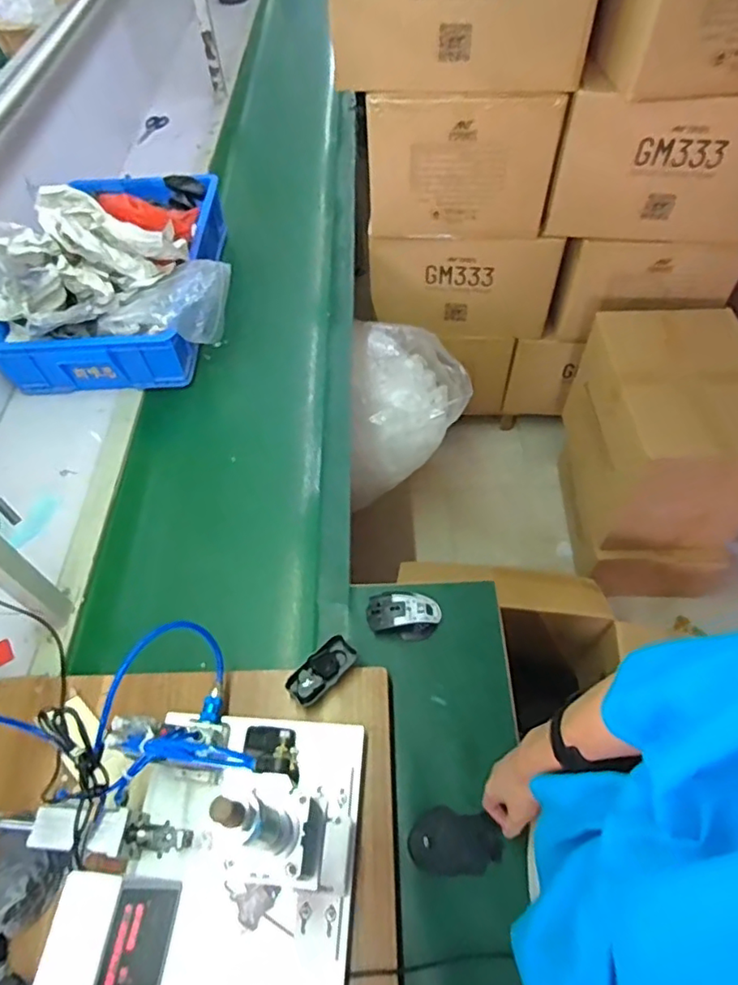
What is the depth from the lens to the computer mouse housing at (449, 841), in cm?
76.3
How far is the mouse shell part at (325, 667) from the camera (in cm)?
85.3
